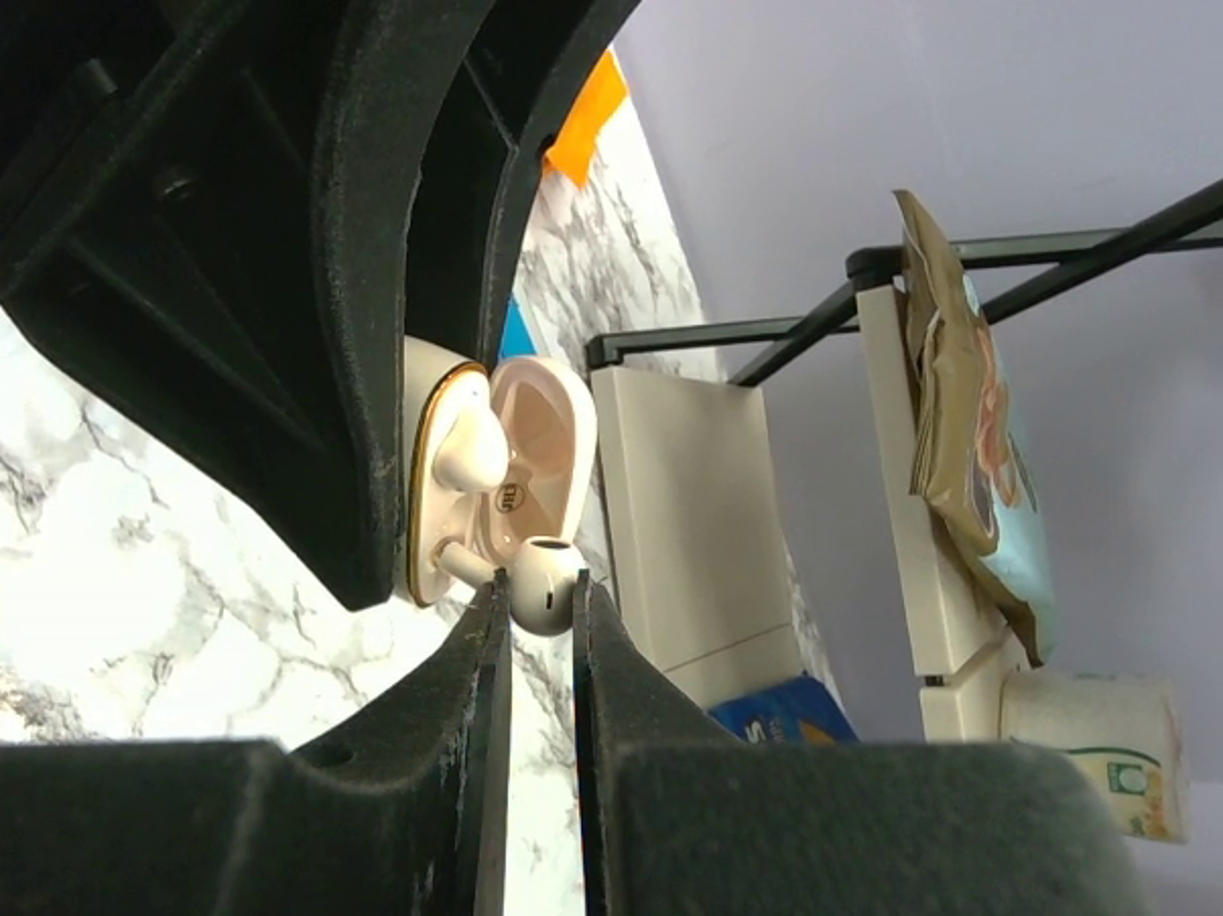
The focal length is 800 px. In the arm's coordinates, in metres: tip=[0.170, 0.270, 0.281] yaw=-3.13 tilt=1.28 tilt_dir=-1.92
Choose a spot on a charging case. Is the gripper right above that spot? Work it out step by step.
Charging case: at (543, 405)
Spot straight below the gripper: (55, 651)
Gap right in the image ≈ -0.006 m, after correcting for the viewing angle (in raw pixels, the point is right of the landing spot)
Gap up in the image ≈ 0.034 m
Image right, in the arm's axes = (cos(yaw), sin(yaw)) = (cos(-3.13), sin(-3.13)) = (-1.000, -0.012)
Image up, in the arm's axes = (-sin(yaw), cos(yaw)) = (0.012, -1.000)
Move = gap right * image right + gap up * image up = -0.006 * (-1.000, -0.012) + 0.034 * (0.012, -1.000) = (0.006, -0.034) m
Target = tip + move = (0.170, 0.270) + (0.006, -0.034) = (0.176, 0.236) m
Length of the move = sqrt(0.006^2 + (-0.034)^2) = 0.035 m
Lined up (within 0.02 m)? 0.035 >= 0.02, so no
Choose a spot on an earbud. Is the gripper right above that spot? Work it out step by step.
Earbud: at (472, 462)
Spot straight below the gripper: (55, 651)
Gap right in the image ≈ -0.020 m, after correcting for the viewing angle (in raw pixels, the point is right of the landing spot)
Gap up in the image ≈ 0.021 m
Image right, in the arm's axes = (cos(yaw), sin(yaw)) = (cos(-3.13), sin(-3.13)) = (-1.000, -0.012)
Image up, in the arm's axes = (-sin(yaw), cos(yaw)) = (0.012, -1.000)
Move = gap right * image right + gap up * image up = -0.020 * (-1.000, -0.012) + 0.021 * (0.012, -1.000) = (0.020, -0.021) m
Target = tip + move = (0.170, 0.270) + (0.020, -0.021) = (0.190, 0.249) m
Length of the move = sqrt(0.020^2 + (-0.021)^2) = 0.029 m
Lined up (within 0.02 m)? 0.029 >= 0.02, so no
